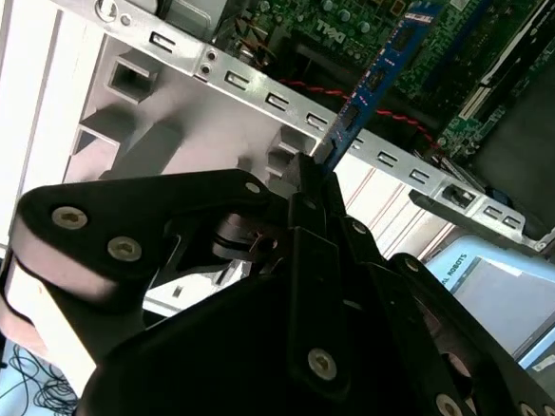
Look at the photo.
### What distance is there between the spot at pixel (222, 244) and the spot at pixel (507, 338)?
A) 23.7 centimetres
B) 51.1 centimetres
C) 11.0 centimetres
B

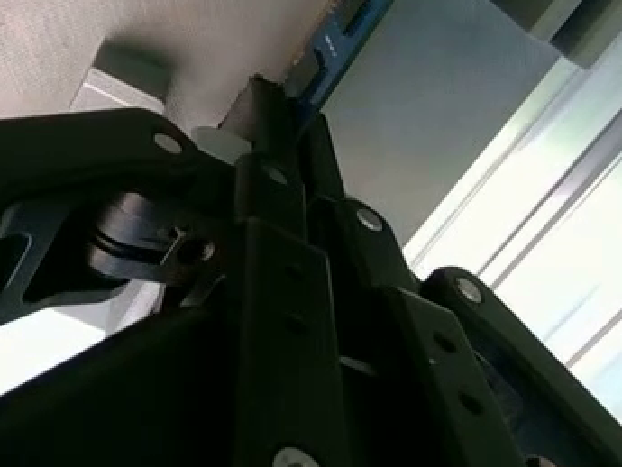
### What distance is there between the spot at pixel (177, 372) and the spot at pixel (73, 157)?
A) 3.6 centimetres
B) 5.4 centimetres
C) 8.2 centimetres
A

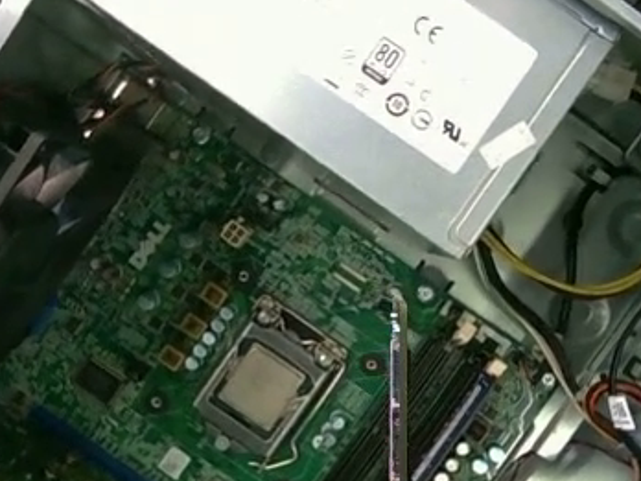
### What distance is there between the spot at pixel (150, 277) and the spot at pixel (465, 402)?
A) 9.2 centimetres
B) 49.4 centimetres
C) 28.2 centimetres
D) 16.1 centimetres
D

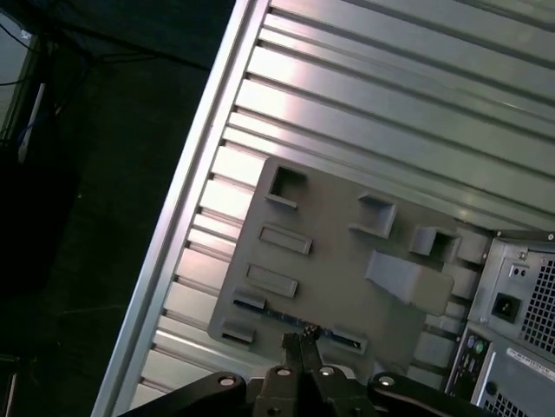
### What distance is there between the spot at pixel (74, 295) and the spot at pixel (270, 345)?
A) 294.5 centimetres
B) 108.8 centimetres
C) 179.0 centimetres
B

